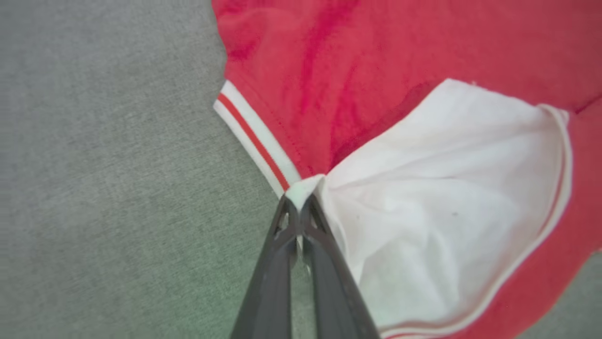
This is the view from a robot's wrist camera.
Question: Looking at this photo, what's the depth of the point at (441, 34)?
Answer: The camera is 5.3 inches from the point at (441, 34).

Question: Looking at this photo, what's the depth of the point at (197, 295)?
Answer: The camera is 4.3 inches from the point at (197, 295).

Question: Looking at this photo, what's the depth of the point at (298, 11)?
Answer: The camera is 5.1 inches from the point at (298, 11).

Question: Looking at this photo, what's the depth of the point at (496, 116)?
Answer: The camera is 4.8 inches from the point at (496, 116).

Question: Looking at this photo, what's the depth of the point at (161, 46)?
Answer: The camera is 5.3 inches from the point at (161, 46).

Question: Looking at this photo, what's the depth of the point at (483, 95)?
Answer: The camera is 4.9 inches from the point at (483, 95).

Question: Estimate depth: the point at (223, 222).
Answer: About 4.6 inches from the camera.

